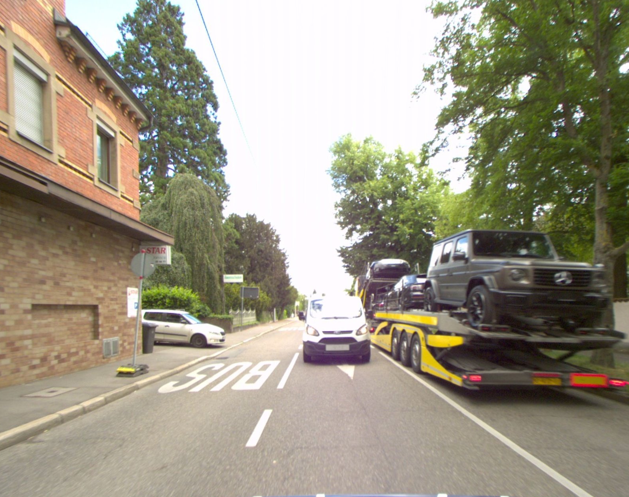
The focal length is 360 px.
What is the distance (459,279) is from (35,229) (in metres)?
8.64

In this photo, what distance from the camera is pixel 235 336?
21.2 metres

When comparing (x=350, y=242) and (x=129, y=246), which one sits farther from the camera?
(x=350, y=242)

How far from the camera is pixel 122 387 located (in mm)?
7260

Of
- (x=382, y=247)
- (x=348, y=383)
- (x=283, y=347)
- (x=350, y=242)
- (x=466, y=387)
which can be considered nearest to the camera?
(x=466, y=387)

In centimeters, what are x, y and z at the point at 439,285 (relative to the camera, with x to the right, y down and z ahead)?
(293, 87, 831)

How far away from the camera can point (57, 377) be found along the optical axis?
768 cm

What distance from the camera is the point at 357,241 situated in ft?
110

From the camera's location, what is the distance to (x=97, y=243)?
383 inches

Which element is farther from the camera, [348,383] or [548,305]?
[348,383]

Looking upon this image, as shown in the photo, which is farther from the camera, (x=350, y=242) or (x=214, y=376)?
(x=350, y=242)

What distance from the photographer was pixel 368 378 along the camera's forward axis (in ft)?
26.8

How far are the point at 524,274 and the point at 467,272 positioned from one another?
5.90ft

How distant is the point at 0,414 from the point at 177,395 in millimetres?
2758

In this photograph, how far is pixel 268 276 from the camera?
128ft

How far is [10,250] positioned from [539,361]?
1064 centimetres

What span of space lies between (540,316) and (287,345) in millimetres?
13378

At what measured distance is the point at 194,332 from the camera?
14.3m

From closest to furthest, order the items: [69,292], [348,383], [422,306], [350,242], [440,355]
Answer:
1. [440,355]
2. [348,383]
3. [69,292]
4. [422,306]
5. [350,242]

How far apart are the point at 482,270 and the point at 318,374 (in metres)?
4.79

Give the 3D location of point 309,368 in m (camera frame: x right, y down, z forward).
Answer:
(-0.14, 3.37, 9.72)

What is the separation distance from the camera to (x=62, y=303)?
8.15 meters

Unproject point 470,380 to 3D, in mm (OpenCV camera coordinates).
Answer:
(2554, 2137, 5531)
